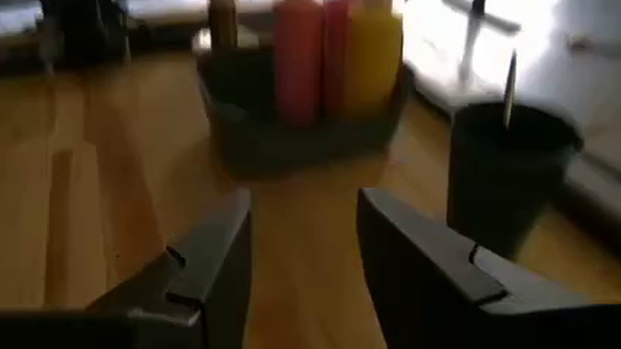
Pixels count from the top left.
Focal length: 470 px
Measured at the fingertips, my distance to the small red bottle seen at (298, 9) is 357 millimetres.
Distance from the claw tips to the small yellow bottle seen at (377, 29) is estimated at 325 millimetres.
